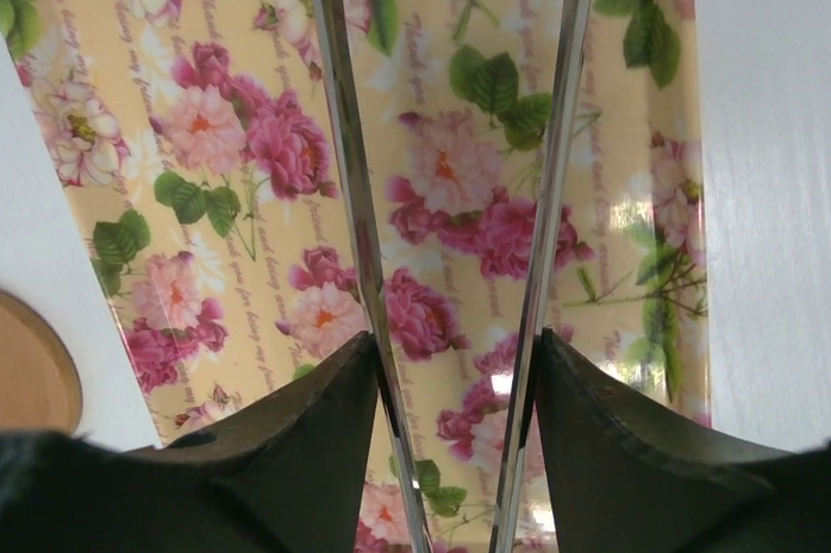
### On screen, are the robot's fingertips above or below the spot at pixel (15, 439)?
In the photo, the robot's fingertips are above the spot at pixel (15, 439).

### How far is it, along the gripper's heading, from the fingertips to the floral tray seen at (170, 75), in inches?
About 3.4 in along the axis.

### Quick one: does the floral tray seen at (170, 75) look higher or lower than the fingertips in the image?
The floral tray seen at (170, 75) is higher in the image.

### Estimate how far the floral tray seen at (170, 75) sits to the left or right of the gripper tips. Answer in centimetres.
Roughly 9.9 cm left.

